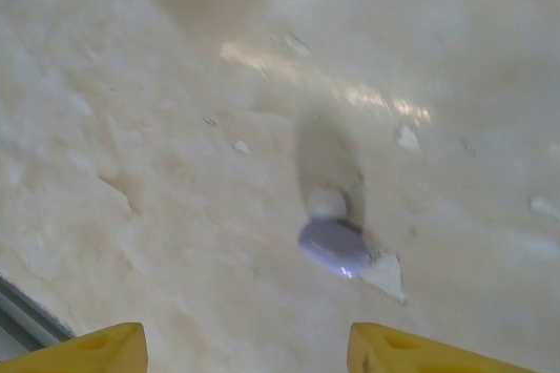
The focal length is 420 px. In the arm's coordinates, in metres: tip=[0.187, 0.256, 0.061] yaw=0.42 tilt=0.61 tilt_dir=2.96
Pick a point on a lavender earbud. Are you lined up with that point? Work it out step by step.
Lavender earbud: at (334, 244)
Spot straight below the gripper: (322, 277)
Offset right in the picture ≈ 0.007 m
Offset up in the picture ≈ 0.015 m
Picture right, in the arm's axes = (cos(yaw), sin(yaw)) = (cos(0.42), sin(0.42)) = (0.913, 0.408)
Picture up, in the arm's axes = (-sin(yaw), cos(yaw)) = (-0.408, 0.913)
Move = offset right × picture right + offset up × picture up = 0.007 × (0.913, 0.408) + 0.015 × (-0.408, 0.913) = (0.000, 0.017) m
Goal = tip + move = (0.187, 0.256) + (0.000, 0.017) = (0.187, 0.273) m
Length of the move = √(0.000² + 0.017²) = 0.017 m
Lined up (within 0.02 m)? 0.017 < 0.02, so yes
